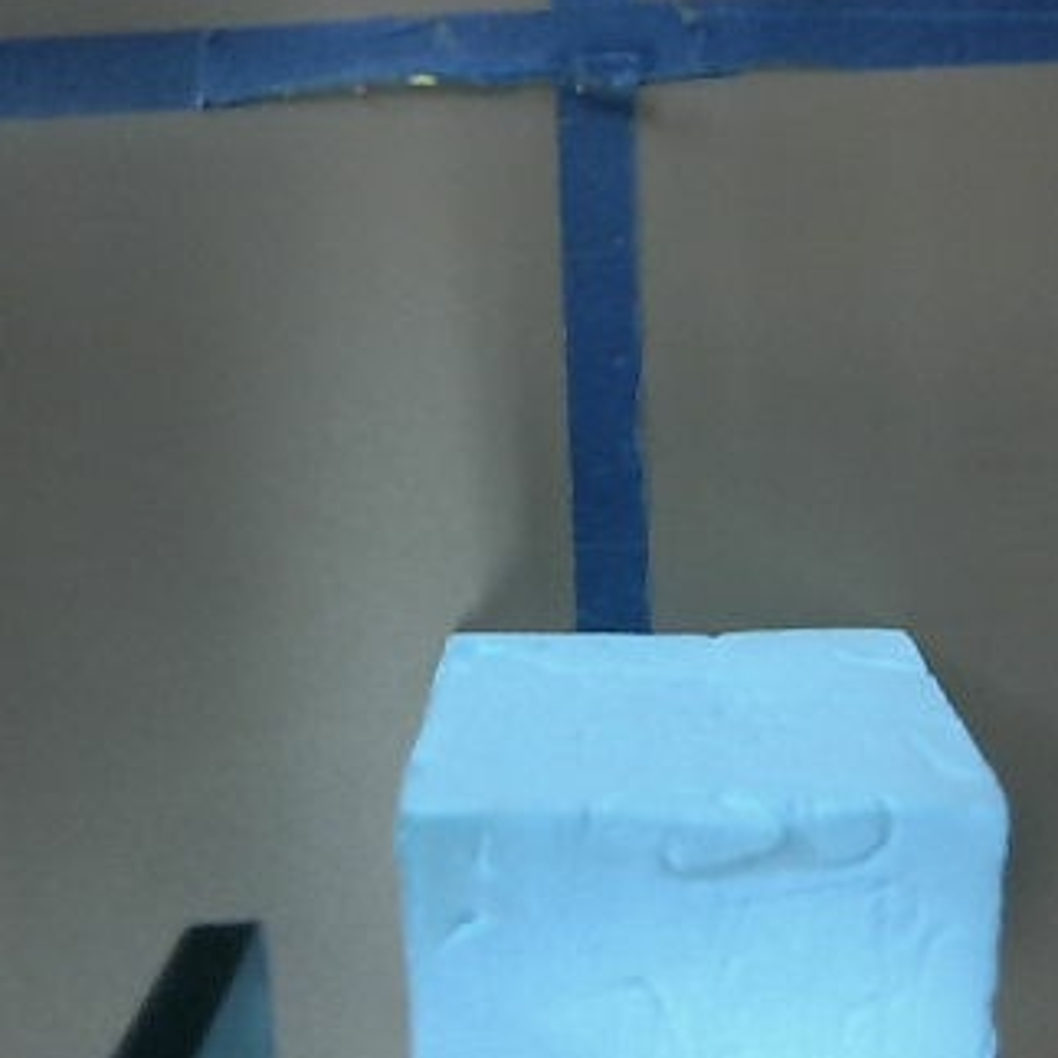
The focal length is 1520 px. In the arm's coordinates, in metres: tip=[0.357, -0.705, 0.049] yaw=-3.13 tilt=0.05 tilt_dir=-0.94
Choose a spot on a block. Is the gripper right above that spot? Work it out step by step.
Block: at (702, 866)
Where the gripper would land: (721, 948)
Error right in the image: about -0.003 m
Error up in the image: about 0.015 m
Image right, in the arm's axes = (cos(yaw), sin(yaw)) = (cos(-3.13), sin(-3.13)) = (-1.000, -0.012)
Image up, in the arm's axes = (-sin(yaw), cos(yaw)) = (0.012, -1.000)
Move = error right * image right + error up * image up = -0.003 * (-1.000, -0.012) + 0.015 * (0.012, -1.000) = (0.003, -0.015) m
Target = tip + move = (0.357, -0.705) + (0.003, -0.015) = (0.360, -0.720) m
Length of the move = sqrt(0.003^2 + (-0.015)^2) = 0.015 m
Lined up (within 0.02 m)? 0.015 < 0.02, so yes
